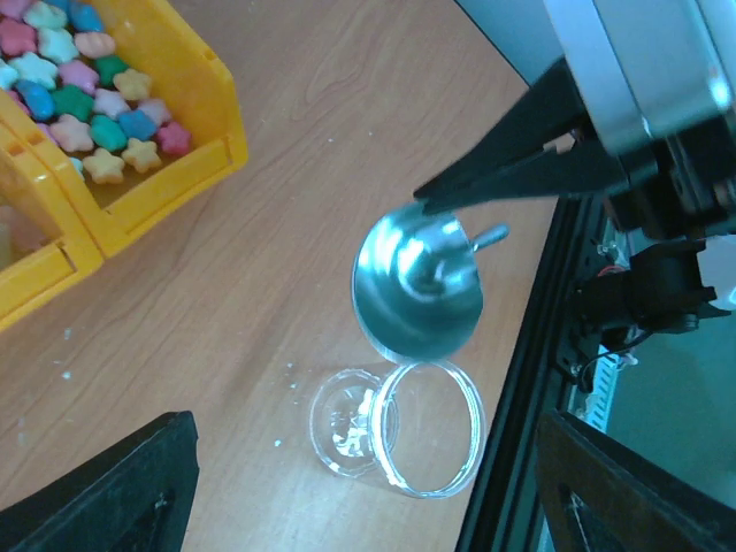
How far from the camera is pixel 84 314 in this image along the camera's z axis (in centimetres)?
27.5

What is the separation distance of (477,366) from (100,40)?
0.405m

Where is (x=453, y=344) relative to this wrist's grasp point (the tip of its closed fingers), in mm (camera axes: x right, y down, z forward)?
(40, -4, 111)

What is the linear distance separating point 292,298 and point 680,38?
29.7cm

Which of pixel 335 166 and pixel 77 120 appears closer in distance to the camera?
pixel 77 120

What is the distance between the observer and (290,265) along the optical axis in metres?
0.358

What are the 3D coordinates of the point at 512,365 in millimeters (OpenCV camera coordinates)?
(158, 92, 476)

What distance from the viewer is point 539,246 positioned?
1.773ft

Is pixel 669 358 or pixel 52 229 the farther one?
pixel 669 358

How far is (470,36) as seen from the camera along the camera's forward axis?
0.567m

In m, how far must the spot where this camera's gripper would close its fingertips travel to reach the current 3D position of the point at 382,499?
0.294

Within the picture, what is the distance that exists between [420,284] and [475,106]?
0.400 m

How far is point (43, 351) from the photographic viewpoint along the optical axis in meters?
0.260

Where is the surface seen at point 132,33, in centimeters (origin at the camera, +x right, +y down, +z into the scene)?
(-15.1, -16.0, 29.2)

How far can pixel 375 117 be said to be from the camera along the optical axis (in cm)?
44.5

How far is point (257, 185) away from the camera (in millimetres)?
359

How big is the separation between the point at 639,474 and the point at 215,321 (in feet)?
0.954

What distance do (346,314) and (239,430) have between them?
0.404ft

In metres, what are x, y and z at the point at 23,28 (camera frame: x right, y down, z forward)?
(-0.212, -0.156, 0.278)

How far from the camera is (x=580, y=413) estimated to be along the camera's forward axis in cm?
50.3

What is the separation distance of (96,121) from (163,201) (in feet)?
0.239

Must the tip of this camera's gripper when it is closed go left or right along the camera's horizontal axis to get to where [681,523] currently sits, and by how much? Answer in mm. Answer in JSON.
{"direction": "right", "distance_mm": 37}

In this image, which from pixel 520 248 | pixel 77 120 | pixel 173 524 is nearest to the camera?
pixel 173 524

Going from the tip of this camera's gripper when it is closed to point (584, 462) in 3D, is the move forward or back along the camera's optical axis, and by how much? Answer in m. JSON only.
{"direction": "back", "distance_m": 0.021}

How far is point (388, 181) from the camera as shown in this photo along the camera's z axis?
0.435m

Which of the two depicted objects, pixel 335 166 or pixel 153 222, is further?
pixel 335 166

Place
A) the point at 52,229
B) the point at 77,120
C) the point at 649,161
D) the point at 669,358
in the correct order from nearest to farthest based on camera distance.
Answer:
the point at 649,161 < the point at 52,229 < the point at 77,120 < the point at 669,358
